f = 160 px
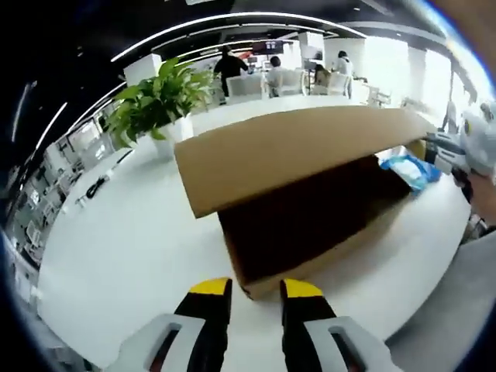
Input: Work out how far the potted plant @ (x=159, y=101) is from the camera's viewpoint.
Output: Roughly 13.2 in.
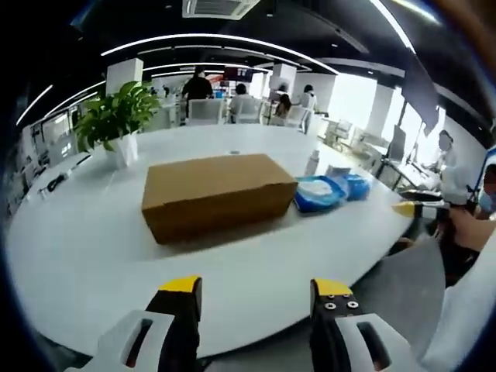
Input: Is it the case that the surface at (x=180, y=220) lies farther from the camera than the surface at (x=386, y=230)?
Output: No.
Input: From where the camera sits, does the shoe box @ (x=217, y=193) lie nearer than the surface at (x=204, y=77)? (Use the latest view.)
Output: Yes.
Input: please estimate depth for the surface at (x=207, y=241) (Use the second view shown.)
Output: Roughly 11.7 in.
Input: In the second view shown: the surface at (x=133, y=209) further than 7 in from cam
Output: Yes.
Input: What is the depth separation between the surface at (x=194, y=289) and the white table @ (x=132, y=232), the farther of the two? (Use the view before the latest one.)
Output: Roughly 8.2 in.
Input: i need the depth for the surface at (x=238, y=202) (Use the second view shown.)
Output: Roughly 11.6 in.
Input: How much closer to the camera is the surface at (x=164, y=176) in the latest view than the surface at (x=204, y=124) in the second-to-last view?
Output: 16.0 in.
